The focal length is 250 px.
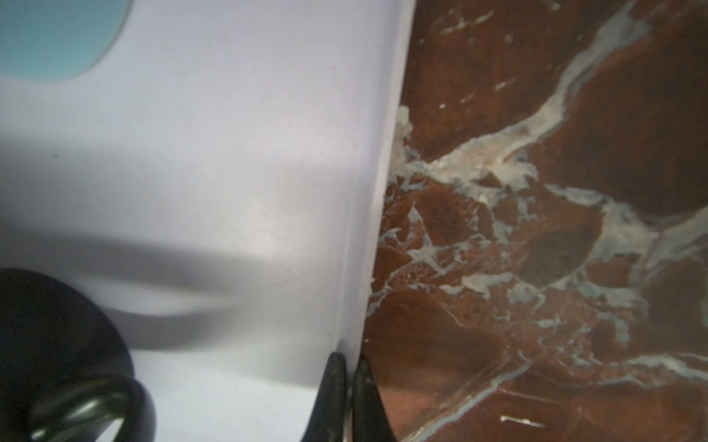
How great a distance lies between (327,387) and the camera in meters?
0.07

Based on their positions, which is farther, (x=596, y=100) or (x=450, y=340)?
(x=450, y=340)

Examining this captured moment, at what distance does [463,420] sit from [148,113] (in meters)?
0.16

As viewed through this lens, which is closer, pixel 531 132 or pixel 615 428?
pixel 531 132

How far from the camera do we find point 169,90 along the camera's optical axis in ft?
0.24

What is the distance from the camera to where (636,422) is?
0.10 meters

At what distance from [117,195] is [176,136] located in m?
0.03

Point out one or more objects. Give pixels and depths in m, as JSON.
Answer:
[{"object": "tray", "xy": [229, 154], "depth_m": 0.078}, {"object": "table", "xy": [536, 115], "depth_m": 0.073}]

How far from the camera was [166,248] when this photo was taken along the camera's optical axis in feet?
0.29

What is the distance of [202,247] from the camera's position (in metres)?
0.09

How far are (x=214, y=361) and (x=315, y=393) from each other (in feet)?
0.14

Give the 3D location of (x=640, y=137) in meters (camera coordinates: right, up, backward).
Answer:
(0.086, 0.023, -0.072)

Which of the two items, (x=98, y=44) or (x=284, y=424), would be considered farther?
(x=284, y=424)

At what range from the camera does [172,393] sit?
11.2 centimetres

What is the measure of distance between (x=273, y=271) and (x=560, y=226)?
98mm

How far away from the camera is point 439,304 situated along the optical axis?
9.1cm

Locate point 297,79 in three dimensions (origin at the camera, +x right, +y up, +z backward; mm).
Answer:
(-14, 39, -72)

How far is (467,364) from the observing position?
0.10m
